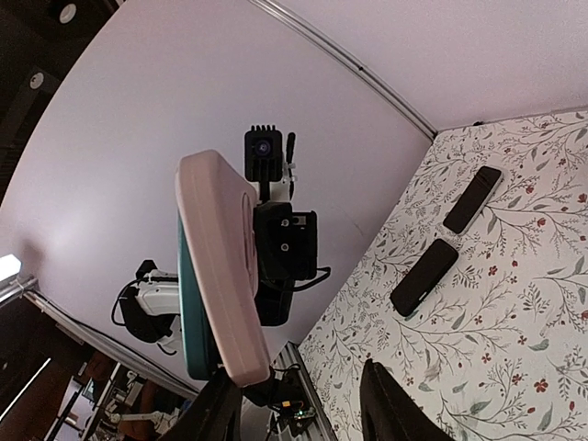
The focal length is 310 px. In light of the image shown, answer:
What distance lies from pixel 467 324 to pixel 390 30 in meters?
0.59

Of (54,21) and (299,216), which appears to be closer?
(299,216)

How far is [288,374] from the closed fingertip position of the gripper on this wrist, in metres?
0.70

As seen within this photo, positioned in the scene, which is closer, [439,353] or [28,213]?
[439,353]

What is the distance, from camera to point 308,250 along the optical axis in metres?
0.28

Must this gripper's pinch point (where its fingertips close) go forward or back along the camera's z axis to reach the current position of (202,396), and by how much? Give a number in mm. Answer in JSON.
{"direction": "back", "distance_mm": 22}

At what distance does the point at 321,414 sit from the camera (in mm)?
531

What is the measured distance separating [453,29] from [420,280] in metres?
0.47

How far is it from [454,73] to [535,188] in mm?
316

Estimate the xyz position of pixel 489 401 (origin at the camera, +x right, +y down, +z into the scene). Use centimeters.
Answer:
(23.4, 22.1, 28.4)

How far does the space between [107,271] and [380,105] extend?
863 millimetres

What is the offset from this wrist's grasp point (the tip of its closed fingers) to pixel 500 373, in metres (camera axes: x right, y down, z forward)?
(0.250, 0.138, 0.203)

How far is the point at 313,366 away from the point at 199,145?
58.9 centimetres

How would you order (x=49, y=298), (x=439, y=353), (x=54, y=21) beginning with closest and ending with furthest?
(x=439, y=353) → (x=49, y=298) → (x=54, y=21)

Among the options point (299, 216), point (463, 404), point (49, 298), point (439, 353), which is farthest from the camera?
point (49, 298)

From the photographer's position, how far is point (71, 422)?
2.64 metres

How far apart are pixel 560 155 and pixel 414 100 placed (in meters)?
0.47

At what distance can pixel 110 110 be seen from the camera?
66.1 centimetres

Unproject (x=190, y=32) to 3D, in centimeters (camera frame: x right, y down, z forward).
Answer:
(-27.2, -48.2, 68.2)

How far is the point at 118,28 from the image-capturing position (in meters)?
0.63

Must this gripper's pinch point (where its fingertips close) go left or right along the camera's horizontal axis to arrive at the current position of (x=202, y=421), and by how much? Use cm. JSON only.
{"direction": "left", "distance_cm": 2.3}

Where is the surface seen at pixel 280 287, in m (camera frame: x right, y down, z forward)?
(-0.018, 0.083, 0.375)

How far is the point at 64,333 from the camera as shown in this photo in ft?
2.51

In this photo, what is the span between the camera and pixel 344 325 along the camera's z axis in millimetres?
668

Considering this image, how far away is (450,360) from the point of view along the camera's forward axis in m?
0.38

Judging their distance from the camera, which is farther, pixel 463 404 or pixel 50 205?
pixel 50 205

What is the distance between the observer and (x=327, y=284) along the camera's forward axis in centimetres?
84.4
